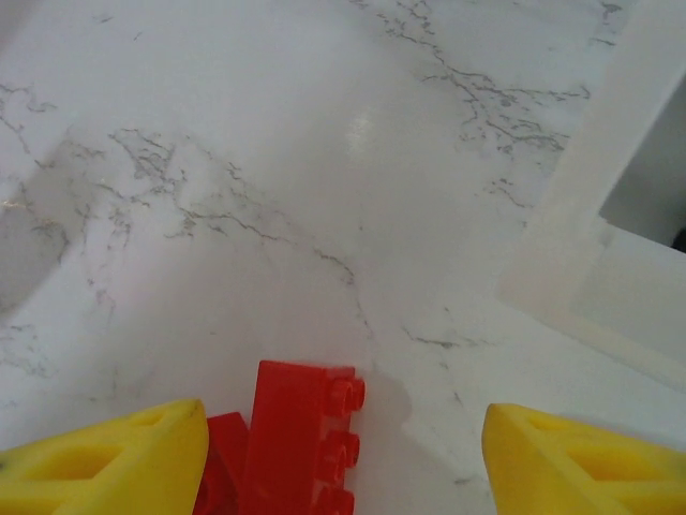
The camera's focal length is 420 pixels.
1. Any idea how far the spot at (497, 171) is from the spot at (516, 318)? Give it in cm. A rough figure will do. Say it as you would aloud.
Five centimetres
2. Any idea how far the spot at (685, 362) is from the spot at (349, 293)? Give it in cm. A rough figure will do. Say it as you would aloud.
Nine centimetres
3. Any idea how far the spot at (587, 142) is from the spot at (545, 349)? Give it in cm. A rough figure will do. Say it as you would aloud.
Seven centimetres
4. For this photo, is the spot at (685, 362) or the spot at (545, 349) closer to the camera?
The spot at (685, 362)
5. What distance separates the spot at (349, 293) from the camera? Give it in cm. A rough figure will do. Say it as you would aloud.
Fourteen centimetres
6. Does the spot at (221, 50) appear deeper in the image than the spot at (497, 171)? Write 1 for yes and 0 for no.
1
